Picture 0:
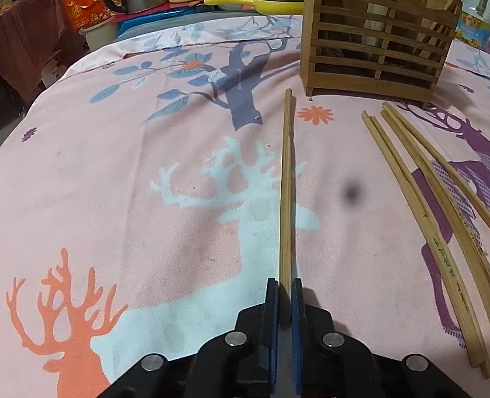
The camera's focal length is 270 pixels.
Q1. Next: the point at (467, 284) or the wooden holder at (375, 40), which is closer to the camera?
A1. point at (467, 284)

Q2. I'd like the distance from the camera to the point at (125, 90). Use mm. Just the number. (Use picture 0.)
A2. 269

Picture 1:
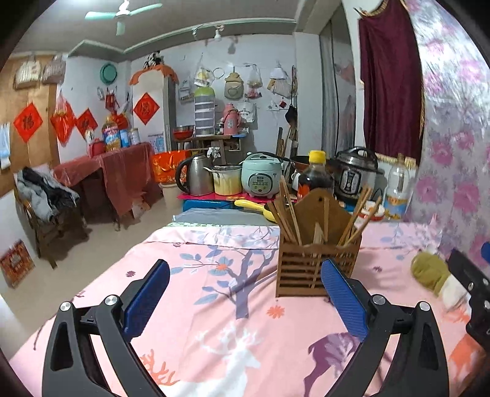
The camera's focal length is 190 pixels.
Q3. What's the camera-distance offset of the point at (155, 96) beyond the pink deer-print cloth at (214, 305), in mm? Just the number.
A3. 1539

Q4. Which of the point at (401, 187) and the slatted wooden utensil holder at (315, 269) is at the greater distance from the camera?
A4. point at (401, 187)

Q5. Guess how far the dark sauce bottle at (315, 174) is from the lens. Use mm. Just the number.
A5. 341

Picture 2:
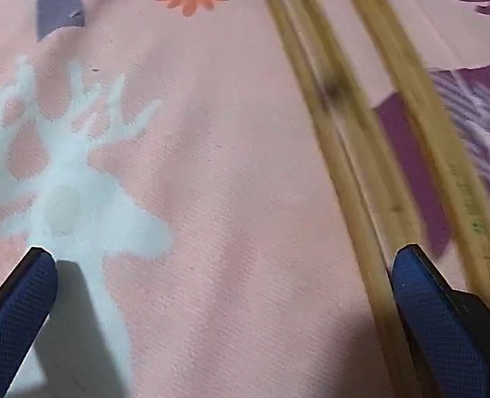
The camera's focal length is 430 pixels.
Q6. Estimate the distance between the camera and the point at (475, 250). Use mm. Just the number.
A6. 126

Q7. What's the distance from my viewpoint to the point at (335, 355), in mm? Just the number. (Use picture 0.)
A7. 67

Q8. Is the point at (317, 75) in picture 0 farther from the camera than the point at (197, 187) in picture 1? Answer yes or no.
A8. no

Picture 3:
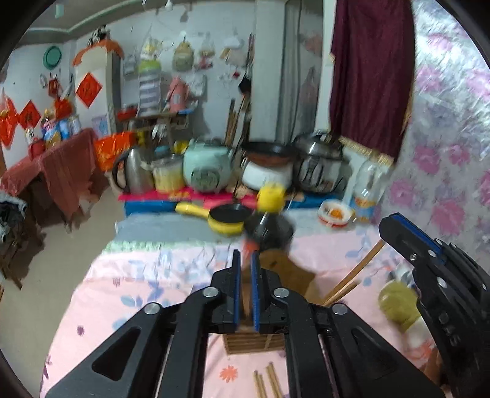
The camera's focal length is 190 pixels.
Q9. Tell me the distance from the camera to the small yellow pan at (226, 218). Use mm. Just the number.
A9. 596

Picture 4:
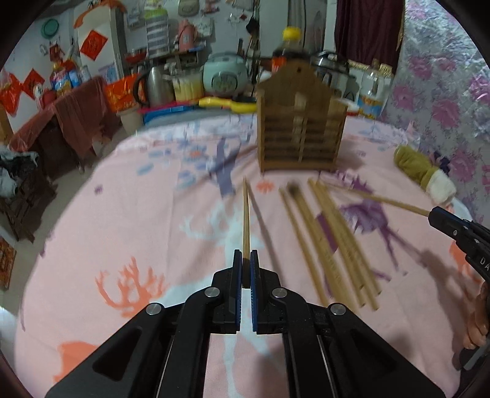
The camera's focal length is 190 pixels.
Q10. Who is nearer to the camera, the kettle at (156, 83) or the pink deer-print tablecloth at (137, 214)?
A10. pink deer-print tablecloth

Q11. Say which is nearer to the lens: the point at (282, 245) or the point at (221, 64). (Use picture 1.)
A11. point at (282, 245)

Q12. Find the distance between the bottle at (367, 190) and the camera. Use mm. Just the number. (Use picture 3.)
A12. 600

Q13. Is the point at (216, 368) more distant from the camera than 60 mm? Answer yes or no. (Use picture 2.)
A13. yes

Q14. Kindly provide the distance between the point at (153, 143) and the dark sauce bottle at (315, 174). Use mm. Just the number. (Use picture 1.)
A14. 2320

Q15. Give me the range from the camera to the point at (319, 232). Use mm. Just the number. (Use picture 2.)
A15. 128

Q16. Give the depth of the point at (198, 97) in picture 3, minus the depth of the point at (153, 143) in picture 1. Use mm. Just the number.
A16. -305

